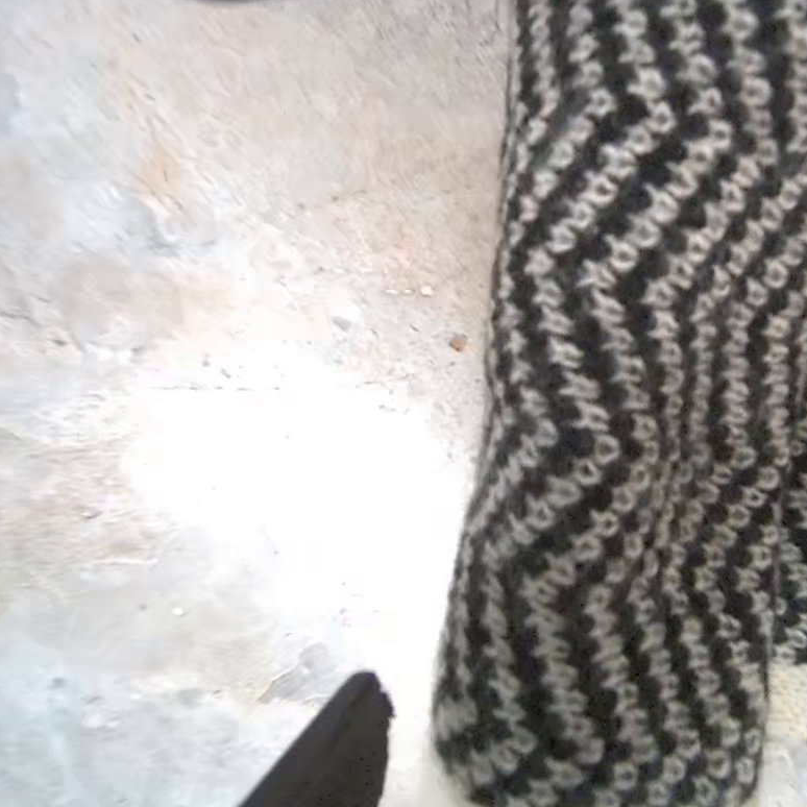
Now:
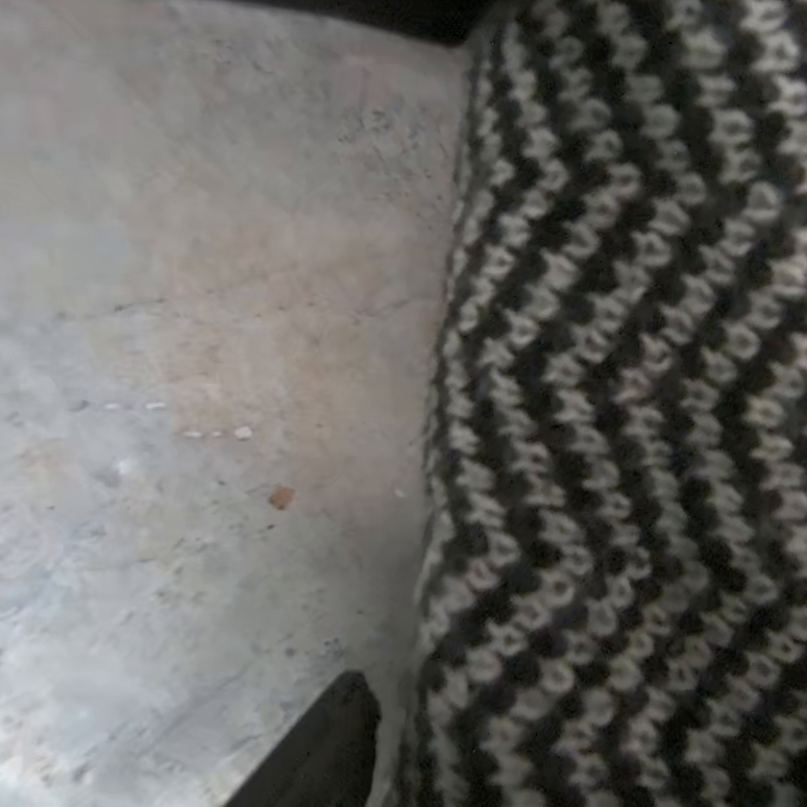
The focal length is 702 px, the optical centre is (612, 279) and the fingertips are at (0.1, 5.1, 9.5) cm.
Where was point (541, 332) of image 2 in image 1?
[578, 241]
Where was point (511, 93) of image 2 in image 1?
[569, 29]
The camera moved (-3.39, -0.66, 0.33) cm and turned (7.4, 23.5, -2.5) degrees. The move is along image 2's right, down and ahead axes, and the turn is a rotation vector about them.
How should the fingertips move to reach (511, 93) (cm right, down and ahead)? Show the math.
Match in image 1: (569, 29)
Lens distortion: small
Corrected for the turn = (569, 29) rotated by (-7.4, -23.5, 2.5) degrees = (273, 98)
Parallax in x = 273 - 511 = -238 px
Pixels from centre = 273 - 612 = -339 px
Depth = (focal length · move right - pixels from centre · move ahead) / parallax = (702 · (-3.39) - (-339) · 0.33) / (-238) = (-2379.78 - (-111.87)) / (-238) = -2267.91 / (-238) = 9.5 cm
Right of the camera = (x - centre x) · depth / focal length = (511 - 612) · 9.5 / 702 = -1.4 cm
Down from the camera = (y - centre y) · depth / focal length = (93 - 279) · 9.5 / 702 = -2.5 cm
From the fingertips = (right, down, depth) - fingertips = (-1.4, -2.5, 9.5) - (0.1, 5.1, 9.5) = (-1.5, -7.6, 0.0) cm
Would the fingertips close on that exact spot? no
